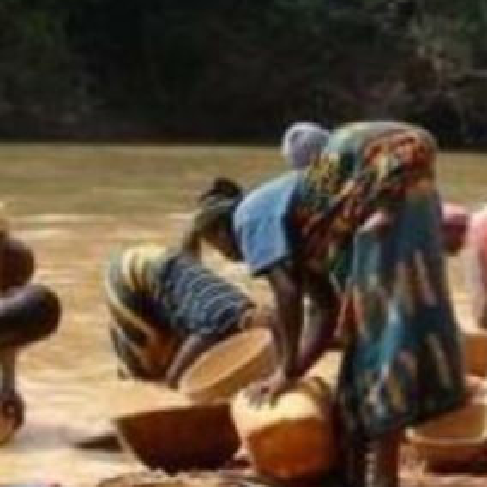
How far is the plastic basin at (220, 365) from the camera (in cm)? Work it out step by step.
Opposite edges: (178, 392), (271, 337)
Actual span ~ 42.0 cm
Span in the image = sqrt((271 - 178)**2 + (392 - 337)**2) = 108 px
Focal length ~ 3000 px
Depth = focal length * actual span / span in the image = 3000 * 42.0 / 108 = 1166.7 cm
